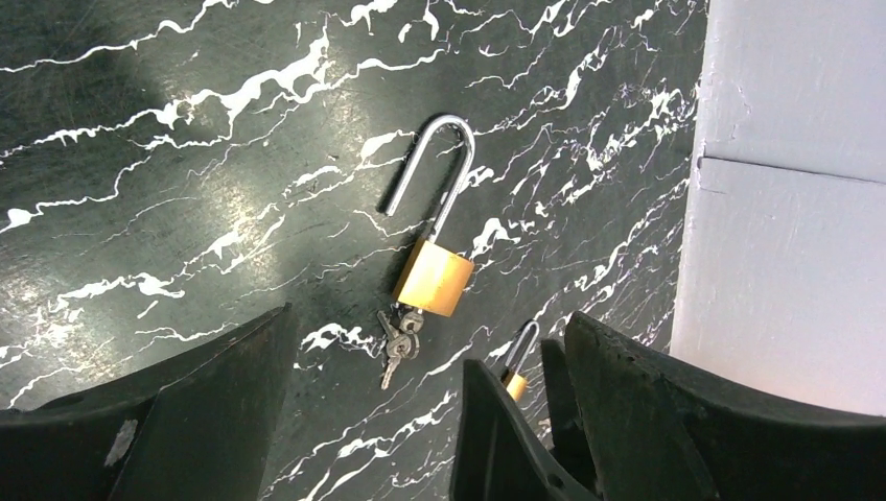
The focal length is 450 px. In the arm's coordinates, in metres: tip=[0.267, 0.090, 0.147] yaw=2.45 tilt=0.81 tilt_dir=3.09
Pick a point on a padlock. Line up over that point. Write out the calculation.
Padlock: pixel (434, 277)
Spot straight below the gripper: (271, 209)
Error right in the picture: about 0.098 m
Error up in the picture: about -0.067 m
Picture right, in the arm's axes = (cos(yaw), sin(yaw)) = (cos(2.45), sin(2.45)) = (-0.770, 0.638)
Picture up, in the arm's axes = (-sin(yaw), cos(yaw)) = (-0.638, -0.770)
Move = error right * picture right + error up * picture up = 0.098 * (-0.770, 0.638) + (-0.067) * (-0.638, -0.770) = (-0.033, 0.114) m
Goal = tip + move = (0.267, 0.090) + (-0.033, 0.114) = (0.234, 0.204) m
Length of the move = sqrt((-0.033)^2 + 0.114^2) = 0.119 m
Lined up already (within 0.02 m)? 0.119 >= 0.02, so no
